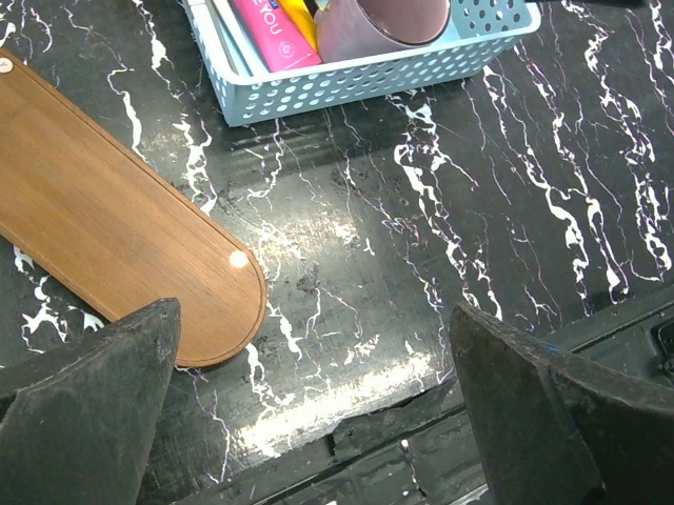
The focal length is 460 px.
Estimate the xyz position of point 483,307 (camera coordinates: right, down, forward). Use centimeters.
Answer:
(13.5, 5.1, 42.3)

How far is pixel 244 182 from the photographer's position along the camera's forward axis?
38.0cm

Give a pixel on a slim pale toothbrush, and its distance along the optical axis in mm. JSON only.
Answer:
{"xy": [241, 40], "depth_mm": 397}

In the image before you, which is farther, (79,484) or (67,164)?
(67,164)

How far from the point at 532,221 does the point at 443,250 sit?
0.11 meters

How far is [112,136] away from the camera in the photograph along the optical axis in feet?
1.16

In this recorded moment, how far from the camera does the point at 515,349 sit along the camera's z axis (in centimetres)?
10.2

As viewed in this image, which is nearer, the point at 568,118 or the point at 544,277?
the point at 544,277

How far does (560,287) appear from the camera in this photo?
45.5 centimetres

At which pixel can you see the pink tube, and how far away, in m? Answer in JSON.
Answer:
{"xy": [270, 32], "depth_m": 0.397}

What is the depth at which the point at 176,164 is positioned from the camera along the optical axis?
0.36m

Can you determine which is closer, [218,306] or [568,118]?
[218,306]

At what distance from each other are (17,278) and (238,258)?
0.514 ft

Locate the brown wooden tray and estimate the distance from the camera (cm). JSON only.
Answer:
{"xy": [72, 200], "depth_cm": 31.1}

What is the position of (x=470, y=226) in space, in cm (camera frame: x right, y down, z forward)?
(12.6, -2.4, 43.8)

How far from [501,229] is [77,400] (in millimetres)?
422

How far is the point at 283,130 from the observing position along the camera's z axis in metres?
0.40

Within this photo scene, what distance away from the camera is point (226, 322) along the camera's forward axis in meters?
0.33

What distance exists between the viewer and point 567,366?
0.301 feet

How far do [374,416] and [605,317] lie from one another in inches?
10.53
